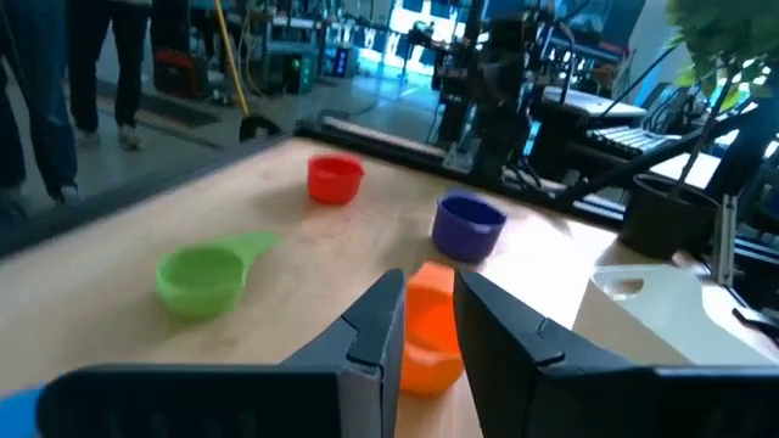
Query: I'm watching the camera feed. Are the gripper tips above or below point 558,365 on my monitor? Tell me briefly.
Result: In the image, the gripper tips are above point 558,365.
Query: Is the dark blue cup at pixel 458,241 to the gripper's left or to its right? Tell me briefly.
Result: Going by the photo, right.
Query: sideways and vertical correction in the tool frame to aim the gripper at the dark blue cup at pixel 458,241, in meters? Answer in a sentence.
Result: Move 0.063 m right and 0.119 m down.
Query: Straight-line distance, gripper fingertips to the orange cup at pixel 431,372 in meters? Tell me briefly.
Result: Approximately 0.171 m.
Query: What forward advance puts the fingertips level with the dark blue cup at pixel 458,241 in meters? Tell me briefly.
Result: Roughly 0.321 m.
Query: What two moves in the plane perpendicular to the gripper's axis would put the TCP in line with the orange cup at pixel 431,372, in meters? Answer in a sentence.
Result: It's 0.015 m right and 0.126 m down in the gripper's frame.
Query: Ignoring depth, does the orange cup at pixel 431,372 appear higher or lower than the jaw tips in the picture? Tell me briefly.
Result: The orange cup at pixel 431,372 is lower in the picture.
